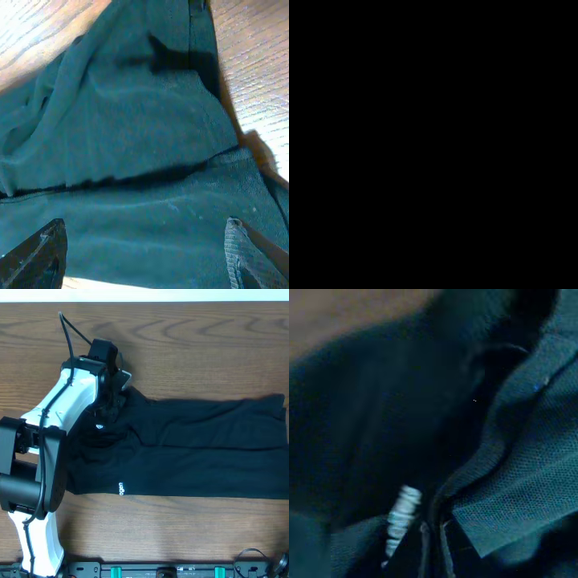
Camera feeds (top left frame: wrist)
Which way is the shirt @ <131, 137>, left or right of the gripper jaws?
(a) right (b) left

b

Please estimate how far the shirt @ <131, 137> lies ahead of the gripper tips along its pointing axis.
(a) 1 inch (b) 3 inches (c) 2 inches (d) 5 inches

d

